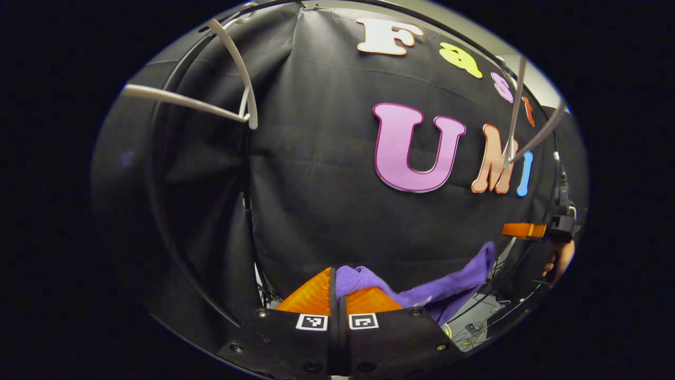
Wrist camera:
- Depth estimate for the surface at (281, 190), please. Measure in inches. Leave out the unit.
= 16.9
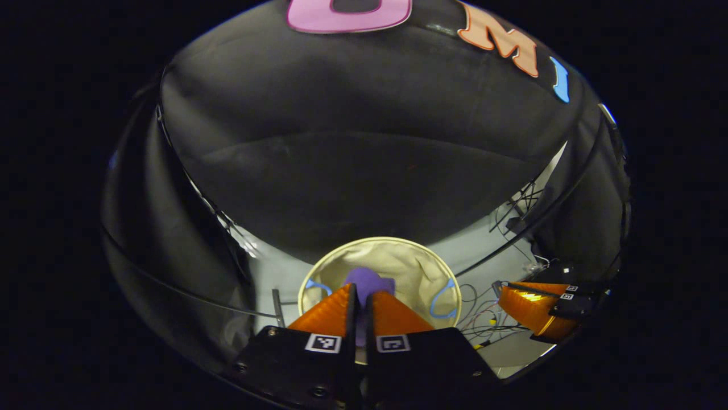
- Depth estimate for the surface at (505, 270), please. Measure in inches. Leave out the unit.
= 31.2
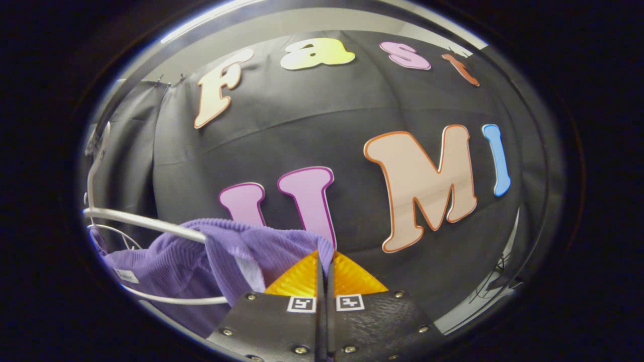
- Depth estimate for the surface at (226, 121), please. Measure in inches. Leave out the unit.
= 14.0
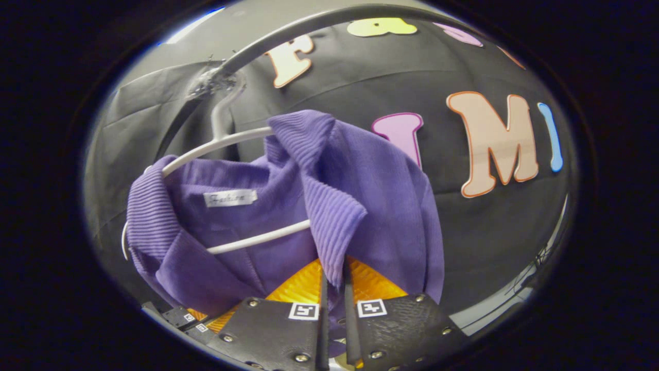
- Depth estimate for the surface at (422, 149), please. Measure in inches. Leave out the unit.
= 13.5
